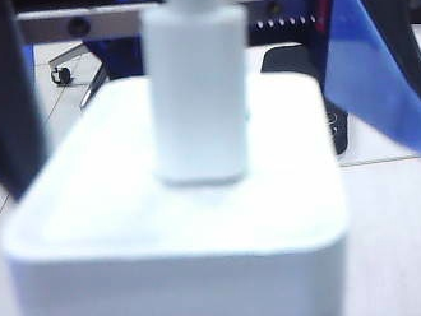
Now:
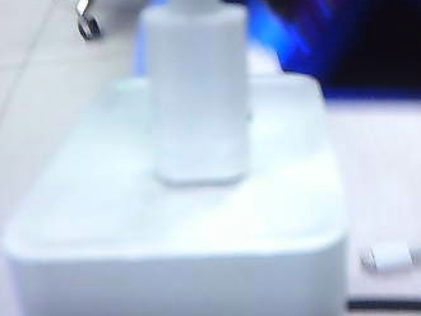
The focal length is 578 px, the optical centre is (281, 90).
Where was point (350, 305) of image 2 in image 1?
out of view
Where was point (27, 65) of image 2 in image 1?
hidden
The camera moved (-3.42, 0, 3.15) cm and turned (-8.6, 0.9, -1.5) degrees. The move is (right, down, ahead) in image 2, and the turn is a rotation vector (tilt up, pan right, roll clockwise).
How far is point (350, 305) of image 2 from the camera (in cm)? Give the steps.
Match in image 1: out of view, so can't triangulate
Estimated depth ≈ 30.8 cm
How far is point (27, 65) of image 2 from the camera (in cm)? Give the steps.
Match in image 1: hidden, so can't triangulate
Estimated depth ≈ 179.5 cm
